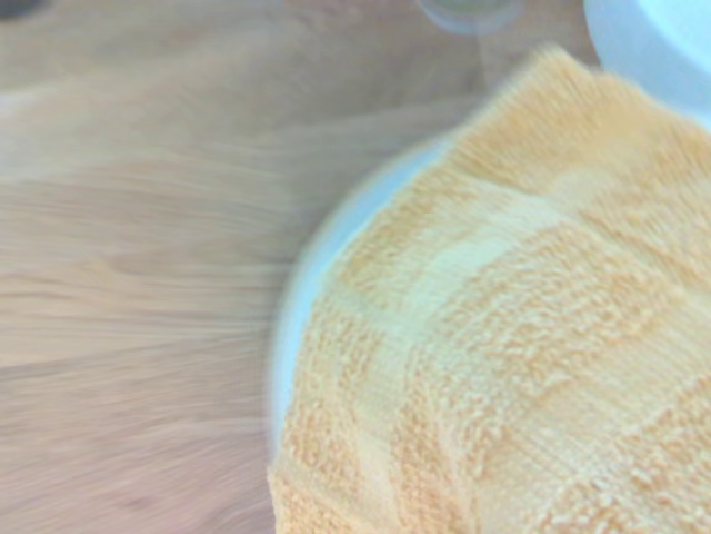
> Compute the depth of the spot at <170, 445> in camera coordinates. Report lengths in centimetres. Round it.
Approximately 34 centimetres.
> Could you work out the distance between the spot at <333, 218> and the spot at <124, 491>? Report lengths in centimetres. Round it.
Roughly 17 centimetres.
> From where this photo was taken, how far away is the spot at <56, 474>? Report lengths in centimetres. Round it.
34 centimetres.
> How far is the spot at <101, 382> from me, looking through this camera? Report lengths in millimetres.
About 347 millimetres.
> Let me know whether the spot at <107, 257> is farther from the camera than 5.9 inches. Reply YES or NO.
YES
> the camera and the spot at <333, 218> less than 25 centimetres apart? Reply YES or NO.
NO
